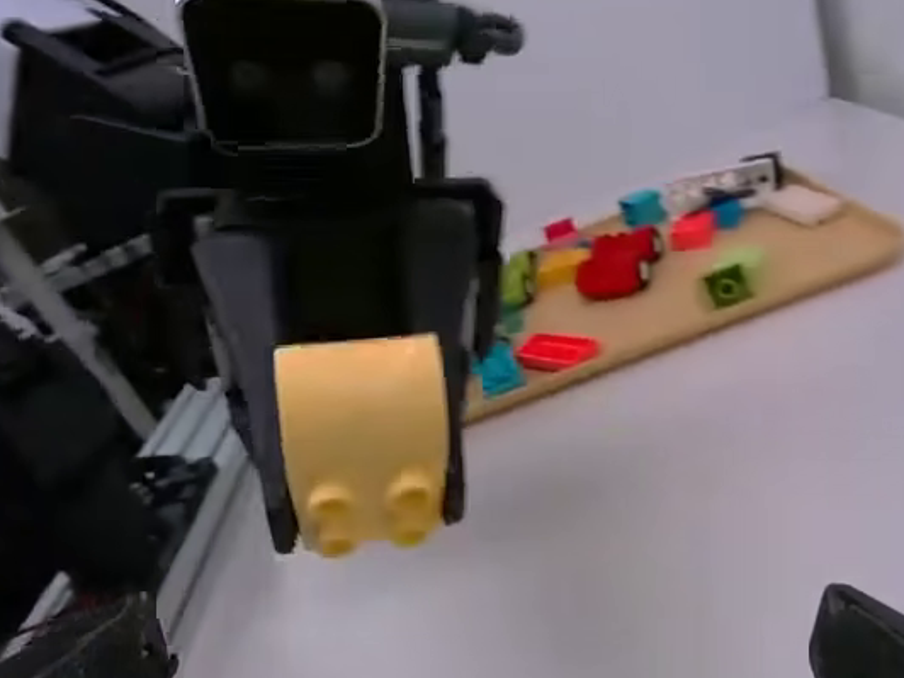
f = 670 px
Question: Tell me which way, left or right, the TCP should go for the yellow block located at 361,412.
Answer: left

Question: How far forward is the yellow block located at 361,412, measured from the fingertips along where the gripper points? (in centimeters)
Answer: 3.7cm

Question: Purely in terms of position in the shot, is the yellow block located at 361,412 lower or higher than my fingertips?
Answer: higher

